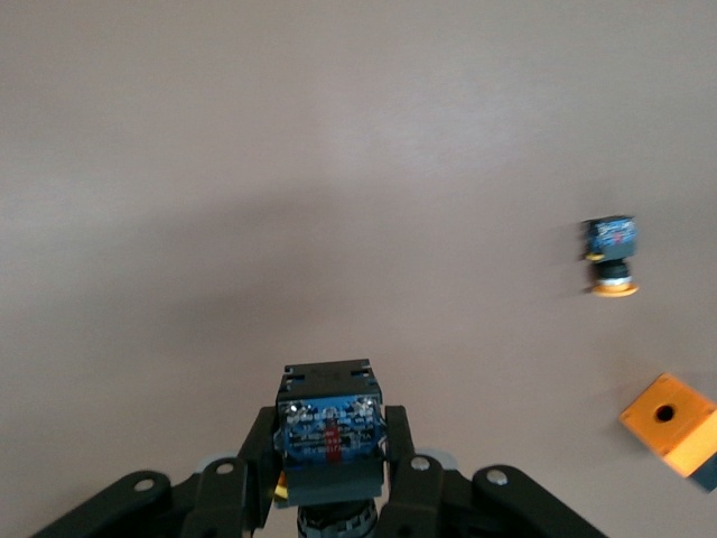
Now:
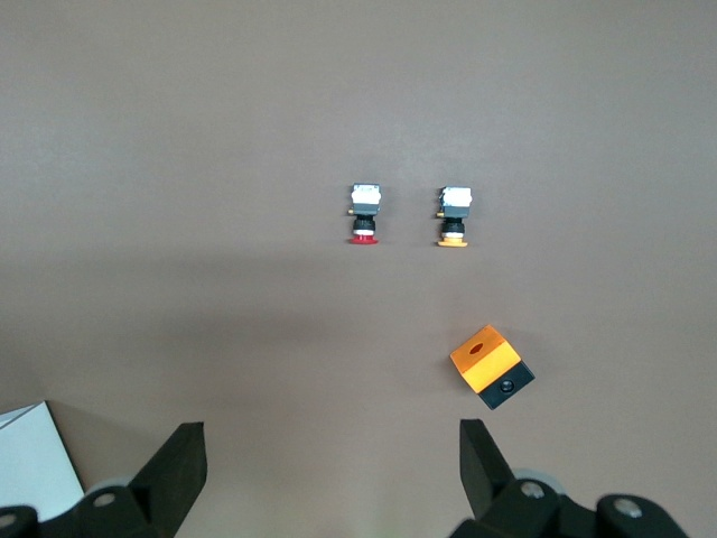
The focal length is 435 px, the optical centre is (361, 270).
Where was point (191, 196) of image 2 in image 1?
[267, 295]
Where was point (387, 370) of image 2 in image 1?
[544, 449]
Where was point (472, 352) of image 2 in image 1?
[659, 418]
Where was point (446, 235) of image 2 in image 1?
[607, 283]
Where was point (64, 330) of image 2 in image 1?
hidden
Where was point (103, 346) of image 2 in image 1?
hidden
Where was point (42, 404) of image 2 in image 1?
out of view
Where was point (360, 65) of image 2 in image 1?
[457, 82]
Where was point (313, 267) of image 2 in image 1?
[435, 349]
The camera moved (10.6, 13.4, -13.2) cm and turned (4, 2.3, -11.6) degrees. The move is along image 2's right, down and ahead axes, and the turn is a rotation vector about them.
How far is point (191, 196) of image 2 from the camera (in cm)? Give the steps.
Match in image 1: (267, 295)
Lens distortion: small
With the camera's turn undone = (267, 295) rotated by (-4, -2.3, 11.6) degrees = (242, 304)
Parallax in y = 304 - 196 = 108 px
Pixels from centre = 304 - 270 = 34 px
Depth = (focal length × move down - pixels from centre × move ahead) / parallax = (435 × 13.4 - 34 × (-13.2)) / 108 = (5829 - (-448.8)) / 108 = 6277.8 / 108 = 58.1 cm
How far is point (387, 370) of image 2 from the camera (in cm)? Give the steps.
Match in image 1: (544, 449)
Lens distortion: small
With the camera's turn undone = (544, 449) rotated by (-4, -2.3, 11.6) degrees = (486, 515)
Parallax in y = 515 - 370 = 145 px
Pixels from centre = 515 - 270 = 245 px
Depth = (focal length × move down - pixels from centre × move ahead) / parallax = (435 × 13.4 - 245 × (-13.2)) / 145 = (5829 - (-3234)) / 145 = 9063 / 145 = 62.5 cm
